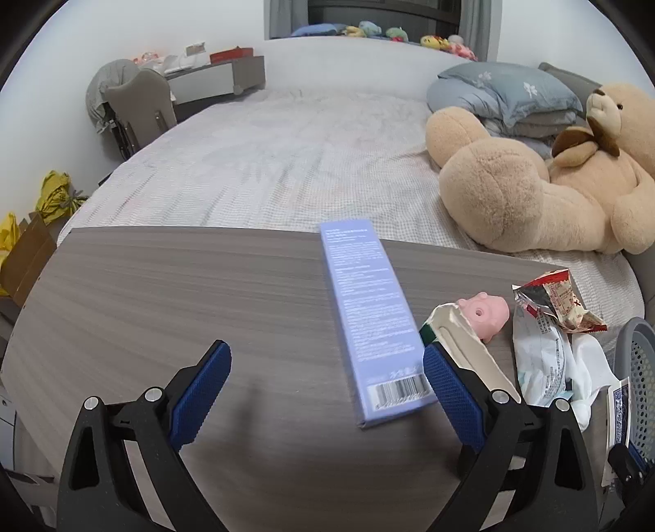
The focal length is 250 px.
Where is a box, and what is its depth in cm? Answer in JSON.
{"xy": [368, 315], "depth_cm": 14.9}
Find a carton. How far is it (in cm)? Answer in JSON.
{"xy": [462, 343], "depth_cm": 13.0}
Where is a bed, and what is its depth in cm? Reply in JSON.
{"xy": [286, 143], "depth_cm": 62.6}
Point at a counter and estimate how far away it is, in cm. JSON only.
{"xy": [163, 295], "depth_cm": 19.0}
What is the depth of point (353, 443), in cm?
12.6
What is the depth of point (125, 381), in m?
0.136
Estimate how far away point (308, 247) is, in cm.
22.9
